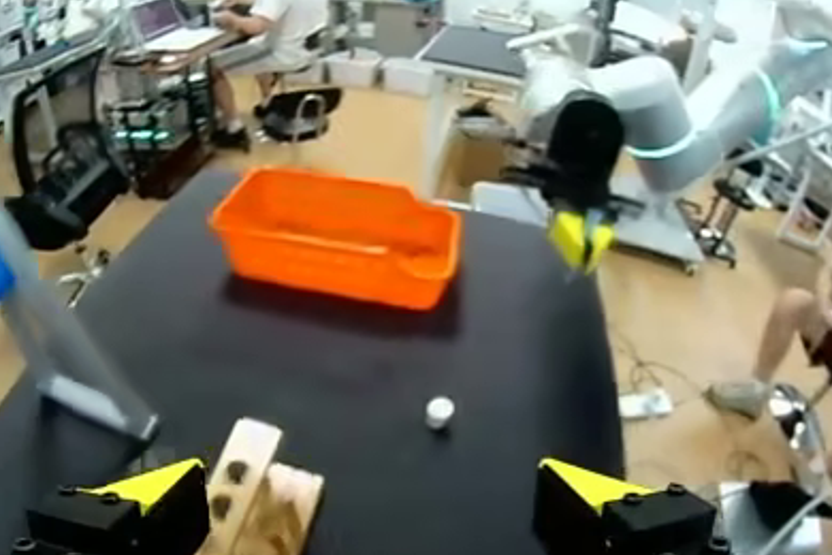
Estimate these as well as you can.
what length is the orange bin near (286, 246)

Roughly 12.7in.

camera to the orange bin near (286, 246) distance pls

Somewhere near 20.0in.

